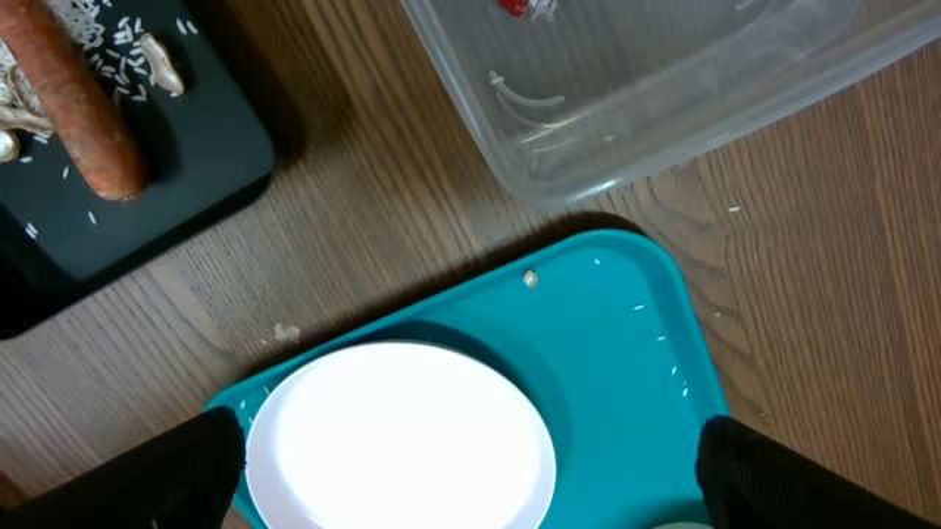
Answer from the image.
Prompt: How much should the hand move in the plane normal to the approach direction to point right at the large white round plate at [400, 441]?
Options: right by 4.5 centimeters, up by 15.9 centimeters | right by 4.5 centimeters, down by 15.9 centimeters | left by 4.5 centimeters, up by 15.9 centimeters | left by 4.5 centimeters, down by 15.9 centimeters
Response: left by 4.5 centimeters, down by 15.9 centimeters

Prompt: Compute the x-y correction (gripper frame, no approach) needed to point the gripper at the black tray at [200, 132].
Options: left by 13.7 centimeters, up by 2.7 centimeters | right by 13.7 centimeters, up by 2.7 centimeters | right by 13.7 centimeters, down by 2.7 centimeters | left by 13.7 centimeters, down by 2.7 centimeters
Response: left by 13.7 centimeters, up by 2.7 centimeters

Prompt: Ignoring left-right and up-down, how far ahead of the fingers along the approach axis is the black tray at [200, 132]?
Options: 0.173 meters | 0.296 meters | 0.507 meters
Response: 0.173 meters

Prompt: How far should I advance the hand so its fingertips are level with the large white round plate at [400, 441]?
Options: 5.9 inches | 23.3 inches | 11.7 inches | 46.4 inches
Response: 5.9 inches

